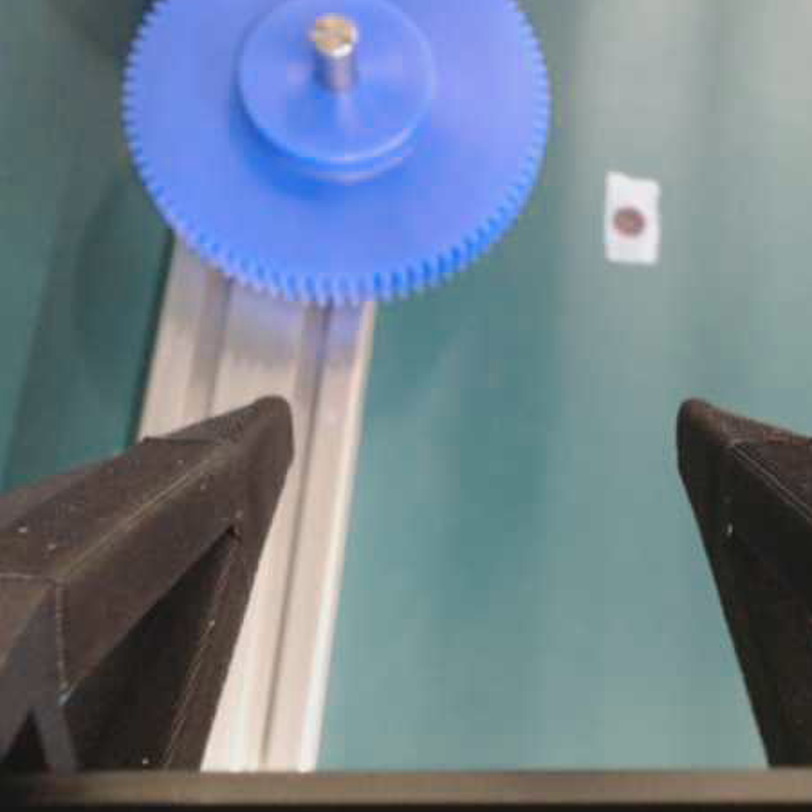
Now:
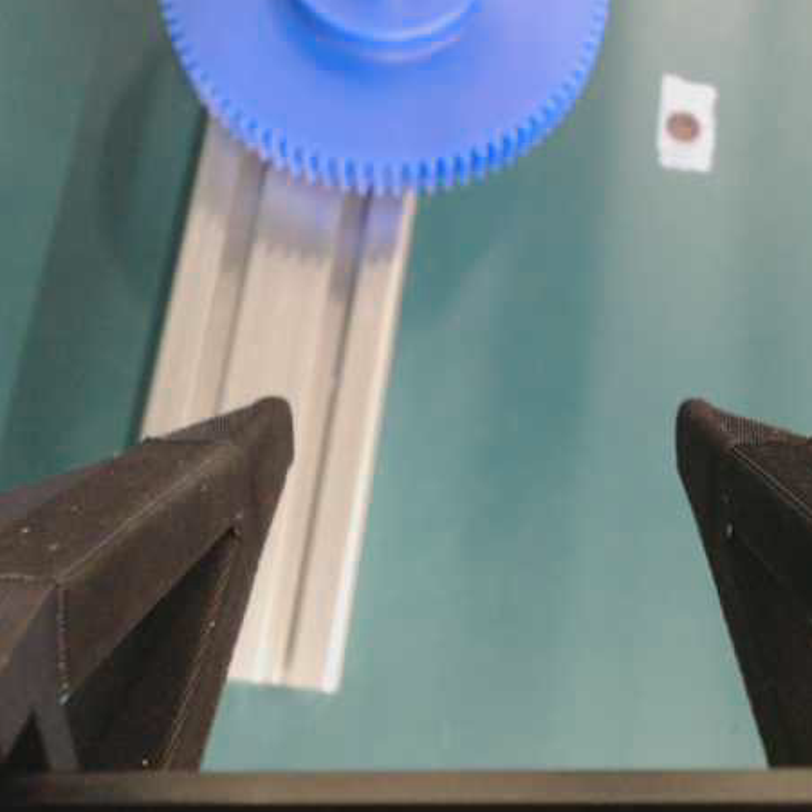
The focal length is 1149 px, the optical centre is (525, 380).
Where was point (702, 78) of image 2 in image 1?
[645, 174]
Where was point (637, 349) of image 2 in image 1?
[593, 437]
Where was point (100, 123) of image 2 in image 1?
[73, 246]
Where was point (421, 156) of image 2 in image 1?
[376, 269]
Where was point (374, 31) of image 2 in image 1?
[330, 155]
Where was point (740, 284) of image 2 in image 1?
[689, 370]
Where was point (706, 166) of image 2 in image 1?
[651, 256]
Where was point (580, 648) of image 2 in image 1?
[549, 731]
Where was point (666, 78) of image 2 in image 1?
[611, 176]
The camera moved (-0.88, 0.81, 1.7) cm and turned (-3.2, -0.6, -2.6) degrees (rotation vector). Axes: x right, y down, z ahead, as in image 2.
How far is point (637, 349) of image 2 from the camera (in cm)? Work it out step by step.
Match in image 1: (593, 437)
Lens distortion: small
Without the rotation = (593, 437) rotated by (3.2, 0.6, 2.6) degrees = (604, 376)
Shift in x = 604 − 637 = -33 px
Pixels from centre = 604 − 525 = 79 px
Depth = (focal length × move right − pixels from centre × move ahead) ÷ shift = (1149 × (-0.88) − 79 × 1.7) ÷ (-33) = (-1011.12 − 134.3) ÷ (-33) = -1145.42 ÷ (-33) = 34.7 cm
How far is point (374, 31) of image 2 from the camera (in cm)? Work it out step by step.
Match in image 1: (330, 155)
Lens distortion: small
Without the rotation = (330, 155) rotated by (3.2, 0.6, 2.6) degrees = (352, 80)
Shift in y = 80 − 31 = 49 px
Pixels from centre = 80 − 380 = -300 px
Depth = (focal length × move down − pixels from centre × move ahead) ÷ shift = (1149 × 0.81 − (-300) × 1.7) ÷ 49 = (930.69 − (-510)) ÷ 49 = 1440.69 ÷ 49 = 29.4 cm
